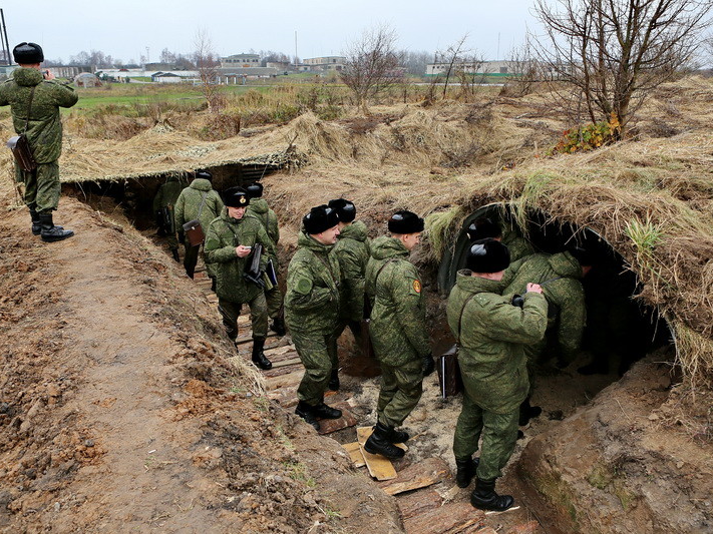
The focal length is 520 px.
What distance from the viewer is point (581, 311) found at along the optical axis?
4.34 meters

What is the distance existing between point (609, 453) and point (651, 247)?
151 cm

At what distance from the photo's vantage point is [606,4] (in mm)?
7312

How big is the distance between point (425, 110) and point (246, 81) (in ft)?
129

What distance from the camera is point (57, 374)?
3616 mm

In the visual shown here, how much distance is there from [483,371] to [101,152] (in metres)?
11.5

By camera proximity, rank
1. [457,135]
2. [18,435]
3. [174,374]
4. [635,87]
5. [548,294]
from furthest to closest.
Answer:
[457,135] → [635,87] → [548,294] → [174,374] → [18,435]

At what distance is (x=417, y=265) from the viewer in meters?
6.57

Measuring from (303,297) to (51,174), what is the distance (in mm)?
3570

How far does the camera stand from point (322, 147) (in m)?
12.7

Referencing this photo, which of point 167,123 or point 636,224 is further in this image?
point 167,123

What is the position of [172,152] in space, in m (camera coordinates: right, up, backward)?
(-4.39, 2.73, -12.38)

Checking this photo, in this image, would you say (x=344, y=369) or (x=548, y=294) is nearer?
(x=548, y=294)

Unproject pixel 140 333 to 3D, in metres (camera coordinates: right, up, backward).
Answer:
(-1.80, -0.55, -4.31)

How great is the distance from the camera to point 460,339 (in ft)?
12.5

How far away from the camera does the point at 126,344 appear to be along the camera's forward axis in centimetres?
411

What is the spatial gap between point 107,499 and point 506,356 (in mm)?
2612

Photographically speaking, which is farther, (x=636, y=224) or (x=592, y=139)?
(x=592, y=139)

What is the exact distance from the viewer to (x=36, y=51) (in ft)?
18.0

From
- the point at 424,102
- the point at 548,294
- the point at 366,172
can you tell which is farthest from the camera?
the point at 424,102

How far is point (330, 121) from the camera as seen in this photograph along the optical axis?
15055 mm

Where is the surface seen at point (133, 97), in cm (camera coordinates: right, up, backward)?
(-1378, 1049, -3205)

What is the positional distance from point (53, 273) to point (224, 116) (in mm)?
11644
